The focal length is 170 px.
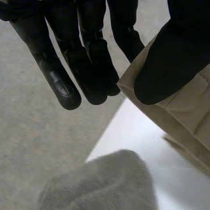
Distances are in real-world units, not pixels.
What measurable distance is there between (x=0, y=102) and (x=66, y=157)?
0.850ft

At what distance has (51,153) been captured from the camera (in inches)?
22.01

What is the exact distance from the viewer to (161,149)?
0.299m

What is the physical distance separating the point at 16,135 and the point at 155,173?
42.9 cm

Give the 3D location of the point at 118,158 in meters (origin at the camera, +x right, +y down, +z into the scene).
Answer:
(0.023, 0.091, 0.288)

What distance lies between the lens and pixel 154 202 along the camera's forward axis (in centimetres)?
24.0

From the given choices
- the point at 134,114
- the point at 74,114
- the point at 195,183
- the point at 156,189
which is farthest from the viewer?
the point at 74,114

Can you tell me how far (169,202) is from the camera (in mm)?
225

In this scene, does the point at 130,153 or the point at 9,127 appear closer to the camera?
the point at 130,153

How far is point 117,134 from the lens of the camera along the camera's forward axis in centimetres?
49.1

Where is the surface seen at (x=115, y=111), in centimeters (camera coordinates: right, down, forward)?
(3.9, 2.5, 61.7)

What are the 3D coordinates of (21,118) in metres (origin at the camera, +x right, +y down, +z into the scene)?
(-0.250, 0.040, 0.530)

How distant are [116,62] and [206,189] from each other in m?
0.493

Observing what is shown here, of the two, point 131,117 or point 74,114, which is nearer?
point 131,117

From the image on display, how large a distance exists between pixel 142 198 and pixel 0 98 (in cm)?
47.4

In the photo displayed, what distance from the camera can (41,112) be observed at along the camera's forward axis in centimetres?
54.6

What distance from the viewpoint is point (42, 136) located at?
55.0 centimetres

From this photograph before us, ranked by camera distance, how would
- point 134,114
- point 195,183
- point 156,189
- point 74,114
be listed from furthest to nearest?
point 74,114 → point 134,114 → point 156,189 → point 195,183

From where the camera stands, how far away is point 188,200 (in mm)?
205

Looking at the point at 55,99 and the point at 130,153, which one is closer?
the point at 130,153

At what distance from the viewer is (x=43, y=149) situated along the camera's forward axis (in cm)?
55.2

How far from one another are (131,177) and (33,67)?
44.1 centimetres

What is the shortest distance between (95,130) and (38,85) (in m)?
0.231
